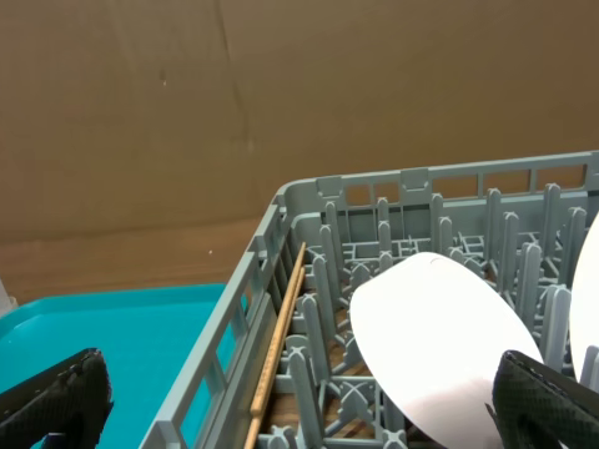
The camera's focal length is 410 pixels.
Calculate the distance from the spot at pixel (396, 374) to the spot at pixel (484, 399). Report lengths in m.

approx. 0.041 m

Check which of the spot at pixel (396, 374) and the spot at pixel (31, 62) is farther from the camera.

the spot at pixel (31, 62)

Find the distance between the spot at pixel (560, 171) and the spot at pixel (40, 201). Report lengths in m.

approx. 0.757 m

Would you say the spot at pixel (376, 324) lies more than 0.1 m from where the camera is? Yes or no?

yes

Find the real distance, not the image one, between the spot at pixel (226, 55) and the spot at pixel (31, 62). Report lengths in m.

approx. 0.288 m

What's the distance to the spot at pixel (40, 201) from the camera position? Report lengths in m.

approx. 0.680 m

Can you tell how far the spot at pixel (484, 399) is from the camera? Report lengths in m.

approx. 0.189 m

please estimate depth for the spot at pixel (226, 55)
Report lengths in m.

approx. 0.540 m

